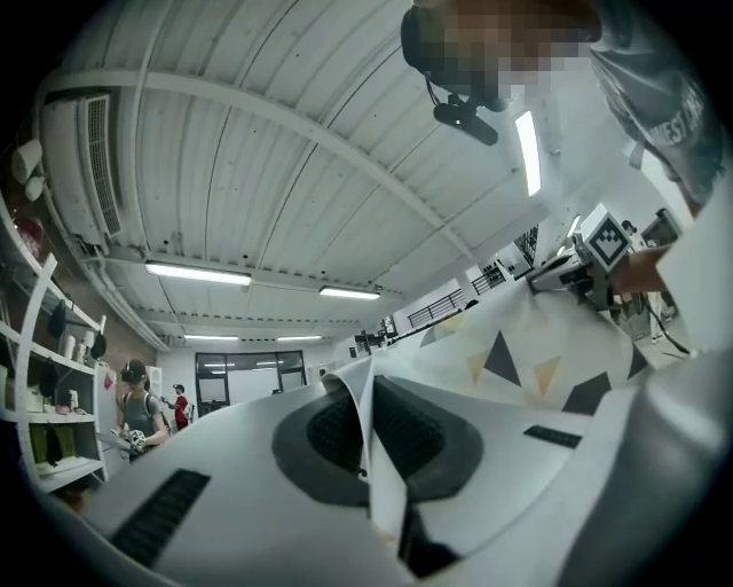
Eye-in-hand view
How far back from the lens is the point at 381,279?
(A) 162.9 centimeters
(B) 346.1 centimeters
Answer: (B)
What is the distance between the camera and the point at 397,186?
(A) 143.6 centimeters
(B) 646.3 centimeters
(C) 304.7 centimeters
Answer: (A)
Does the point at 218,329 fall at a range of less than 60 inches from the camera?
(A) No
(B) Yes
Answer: (A)
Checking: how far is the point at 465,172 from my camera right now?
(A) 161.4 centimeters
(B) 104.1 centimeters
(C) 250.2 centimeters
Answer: (A)
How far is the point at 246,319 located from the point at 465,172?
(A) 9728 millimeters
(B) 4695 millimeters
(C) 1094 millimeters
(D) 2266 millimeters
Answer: (B)
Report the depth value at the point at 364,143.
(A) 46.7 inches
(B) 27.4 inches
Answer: (A)
